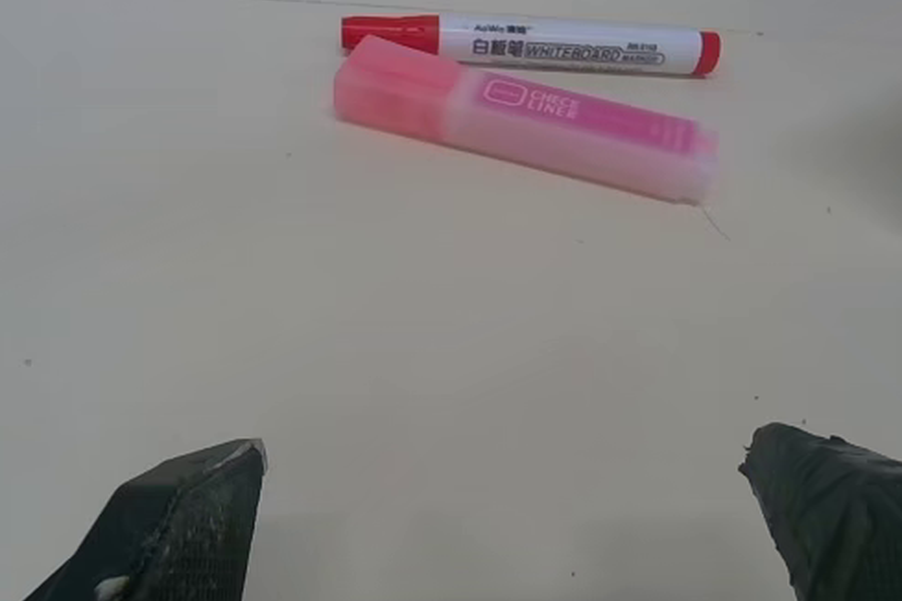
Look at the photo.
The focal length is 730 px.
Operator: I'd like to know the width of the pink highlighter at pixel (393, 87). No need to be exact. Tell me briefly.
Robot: It's about 2 cm across.
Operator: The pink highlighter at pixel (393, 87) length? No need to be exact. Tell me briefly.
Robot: About 10 cm.
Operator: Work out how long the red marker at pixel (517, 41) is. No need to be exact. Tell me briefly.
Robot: It comes to about 12 cm.
